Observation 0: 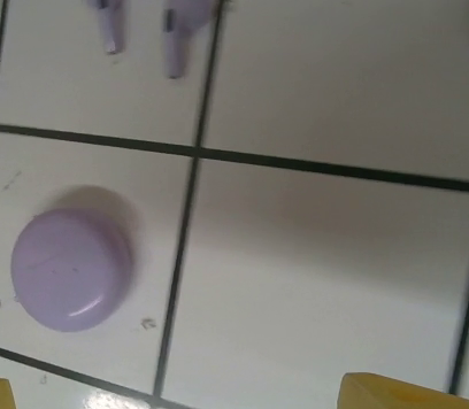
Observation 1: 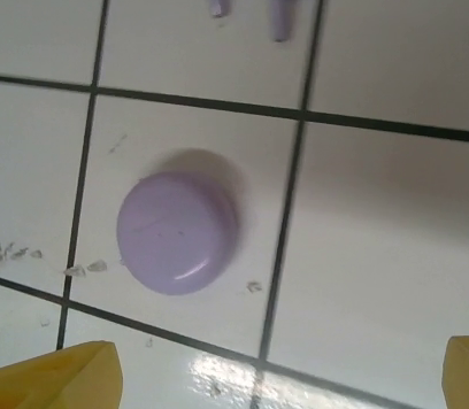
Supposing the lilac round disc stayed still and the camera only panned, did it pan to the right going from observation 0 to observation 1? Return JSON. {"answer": "no"}
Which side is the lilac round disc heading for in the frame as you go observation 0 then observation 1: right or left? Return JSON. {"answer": "right"}
